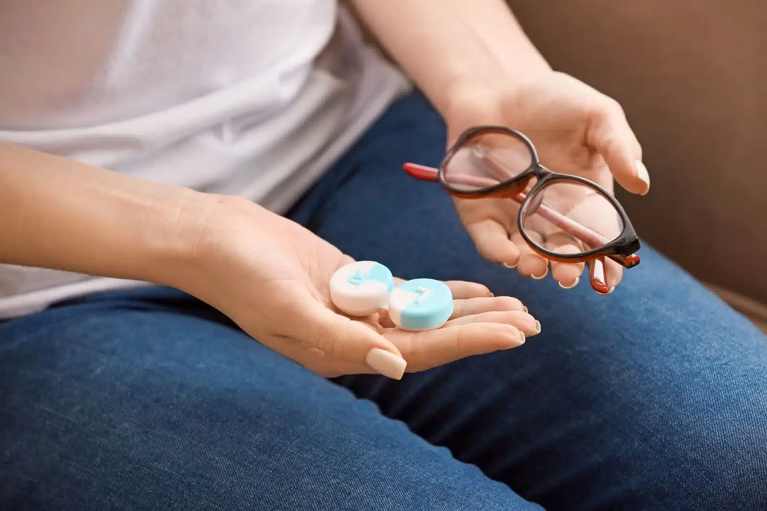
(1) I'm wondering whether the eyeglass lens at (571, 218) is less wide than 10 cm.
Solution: yes
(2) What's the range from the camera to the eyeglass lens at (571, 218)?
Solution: 55.0 cm
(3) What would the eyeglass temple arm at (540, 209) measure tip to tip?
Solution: 13.3 cm
